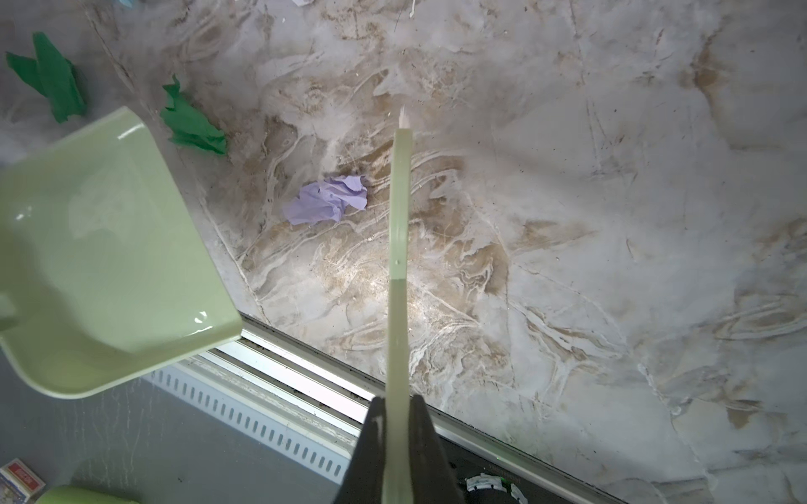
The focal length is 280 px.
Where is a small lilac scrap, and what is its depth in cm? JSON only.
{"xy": [323, 200], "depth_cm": 25.2}
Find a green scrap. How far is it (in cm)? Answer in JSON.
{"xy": [194, 132], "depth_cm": 25.7}
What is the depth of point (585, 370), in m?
0.257
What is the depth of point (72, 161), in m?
0.158
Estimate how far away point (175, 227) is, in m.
0.168
